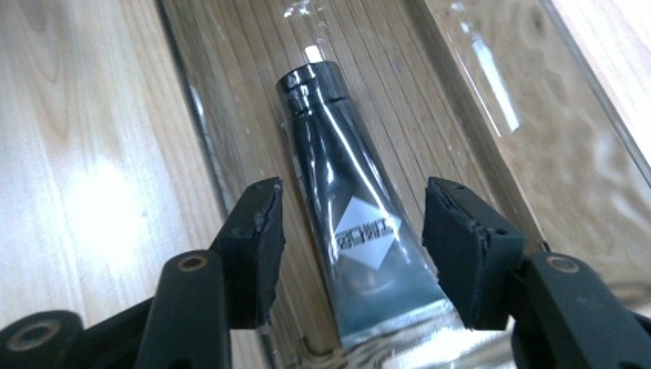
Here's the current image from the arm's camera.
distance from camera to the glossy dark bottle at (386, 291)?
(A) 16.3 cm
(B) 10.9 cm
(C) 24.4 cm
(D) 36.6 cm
A
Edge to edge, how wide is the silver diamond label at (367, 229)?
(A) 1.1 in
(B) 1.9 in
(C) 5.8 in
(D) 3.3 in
A
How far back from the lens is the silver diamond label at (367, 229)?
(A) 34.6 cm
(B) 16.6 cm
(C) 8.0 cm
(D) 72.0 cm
B
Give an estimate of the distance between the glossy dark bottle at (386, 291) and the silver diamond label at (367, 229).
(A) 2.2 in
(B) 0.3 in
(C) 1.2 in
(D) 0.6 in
C
